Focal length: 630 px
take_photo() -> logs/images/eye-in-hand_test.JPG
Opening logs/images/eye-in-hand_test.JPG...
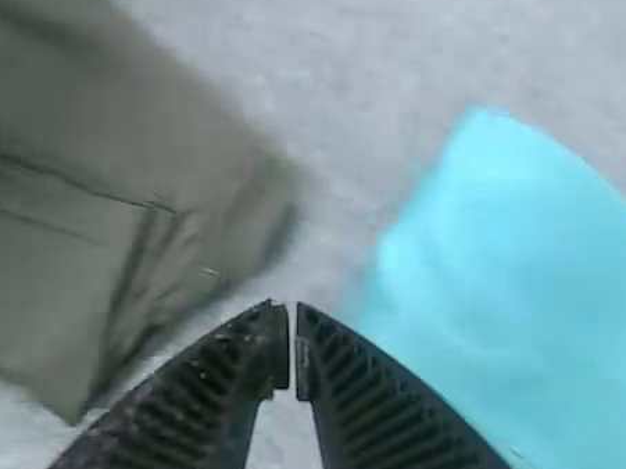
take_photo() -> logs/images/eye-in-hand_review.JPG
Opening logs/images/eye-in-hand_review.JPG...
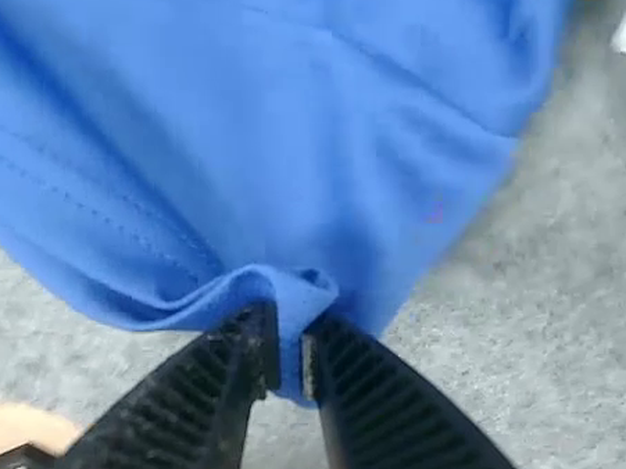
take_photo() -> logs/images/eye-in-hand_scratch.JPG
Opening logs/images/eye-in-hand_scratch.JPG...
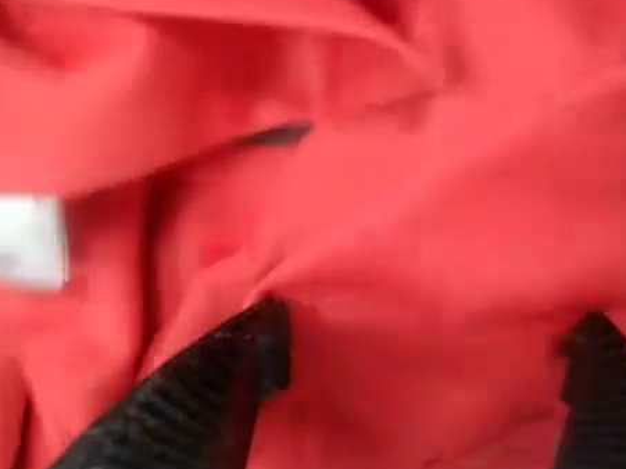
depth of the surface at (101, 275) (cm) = 14
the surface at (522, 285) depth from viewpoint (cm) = 12
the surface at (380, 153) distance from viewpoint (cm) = 12
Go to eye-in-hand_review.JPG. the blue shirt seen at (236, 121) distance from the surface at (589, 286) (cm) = 11
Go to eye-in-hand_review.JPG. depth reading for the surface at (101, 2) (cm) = 15
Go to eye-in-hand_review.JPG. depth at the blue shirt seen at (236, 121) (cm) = 16
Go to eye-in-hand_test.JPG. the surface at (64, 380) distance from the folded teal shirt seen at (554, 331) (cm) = 21
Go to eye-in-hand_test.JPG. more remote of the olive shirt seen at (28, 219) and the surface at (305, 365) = olive shirt seen at (28, 219)
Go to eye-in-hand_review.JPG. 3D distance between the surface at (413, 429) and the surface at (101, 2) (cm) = 12
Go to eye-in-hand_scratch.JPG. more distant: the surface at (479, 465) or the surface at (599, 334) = surface at (479, 465)
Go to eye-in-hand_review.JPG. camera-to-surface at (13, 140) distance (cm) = 15
